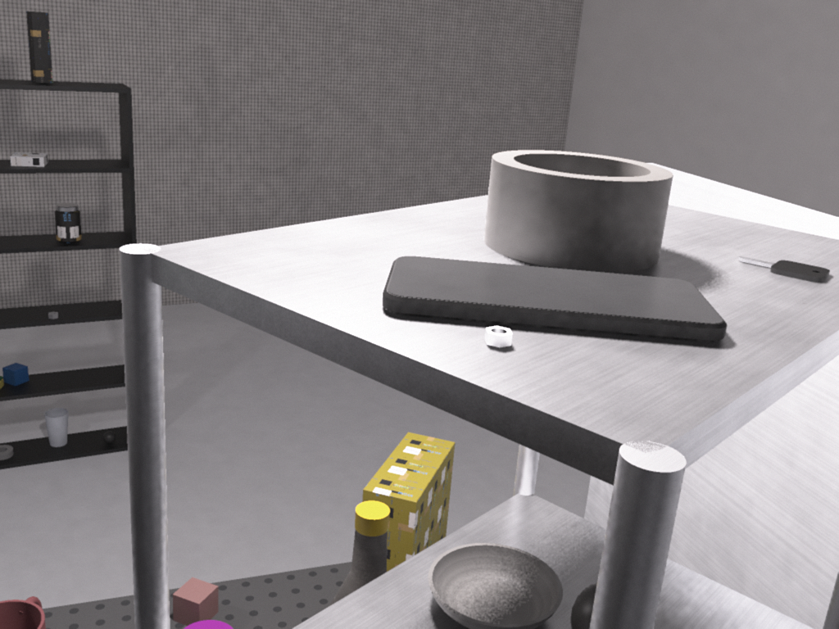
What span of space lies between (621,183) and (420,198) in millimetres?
4216

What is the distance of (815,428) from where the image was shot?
876 millimetres

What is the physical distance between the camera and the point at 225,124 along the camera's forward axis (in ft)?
13.15

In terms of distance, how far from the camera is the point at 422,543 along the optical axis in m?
1.02

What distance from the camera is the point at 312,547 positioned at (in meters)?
2.35

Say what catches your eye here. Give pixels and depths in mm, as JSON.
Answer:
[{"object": "cube", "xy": [195, 602], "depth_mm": 1013}, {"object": "key", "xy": [792, 269], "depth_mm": 469}]

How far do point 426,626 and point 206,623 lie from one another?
1.635 feet

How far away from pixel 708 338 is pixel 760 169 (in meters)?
3.69

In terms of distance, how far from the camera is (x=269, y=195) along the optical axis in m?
4.21

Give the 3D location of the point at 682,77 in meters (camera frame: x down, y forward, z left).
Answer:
(-1.134, 4.076, -1.259)

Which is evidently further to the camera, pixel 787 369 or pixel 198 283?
pixel 198 283

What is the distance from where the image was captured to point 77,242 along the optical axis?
8.360ft

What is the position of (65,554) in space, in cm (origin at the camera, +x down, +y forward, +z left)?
(63.1, 224.6, 93.1)

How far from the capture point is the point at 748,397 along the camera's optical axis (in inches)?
12.11

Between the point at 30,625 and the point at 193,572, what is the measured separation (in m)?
1.34

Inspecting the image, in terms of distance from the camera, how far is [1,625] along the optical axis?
3.023 feet

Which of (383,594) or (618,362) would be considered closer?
(618,362)

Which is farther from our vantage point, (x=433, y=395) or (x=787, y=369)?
(x=787, y=369)
